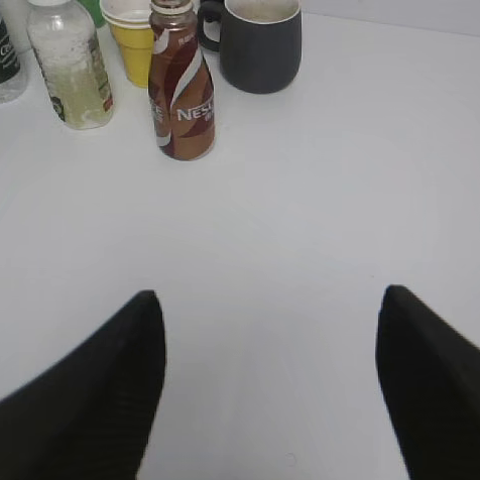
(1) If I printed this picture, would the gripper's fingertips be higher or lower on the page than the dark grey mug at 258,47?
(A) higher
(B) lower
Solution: (B)
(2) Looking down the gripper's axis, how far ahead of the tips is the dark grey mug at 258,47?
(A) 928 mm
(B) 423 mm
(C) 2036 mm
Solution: (B)
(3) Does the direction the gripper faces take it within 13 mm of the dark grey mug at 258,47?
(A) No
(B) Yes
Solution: (A)
